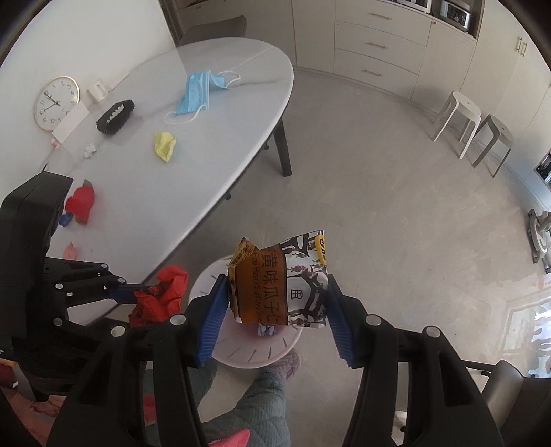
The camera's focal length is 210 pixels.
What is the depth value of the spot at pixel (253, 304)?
11.2cm
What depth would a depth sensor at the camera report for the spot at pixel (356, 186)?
110.5cm
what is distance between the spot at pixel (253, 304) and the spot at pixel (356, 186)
112.9cm
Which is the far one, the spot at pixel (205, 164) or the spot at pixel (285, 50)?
the spot at pixel (285, 50)
